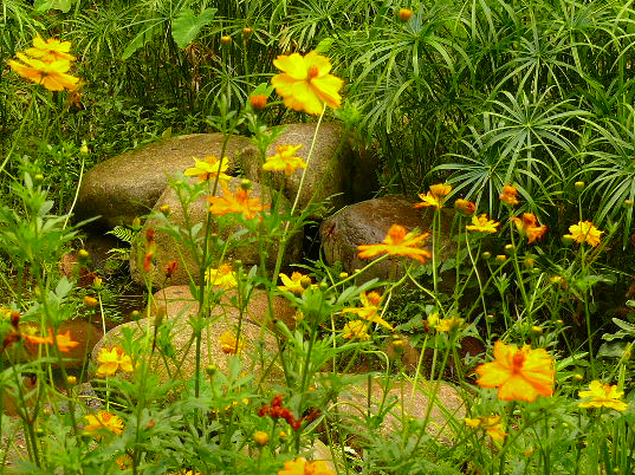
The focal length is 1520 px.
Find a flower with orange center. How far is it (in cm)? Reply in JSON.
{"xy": [518, 372], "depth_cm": 113.3}
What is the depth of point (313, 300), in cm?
119.9
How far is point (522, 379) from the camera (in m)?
1.129
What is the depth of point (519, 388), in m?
1.124
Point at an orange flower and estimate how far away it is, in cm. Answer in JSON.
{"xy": [397, 245], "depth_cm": 120.7}
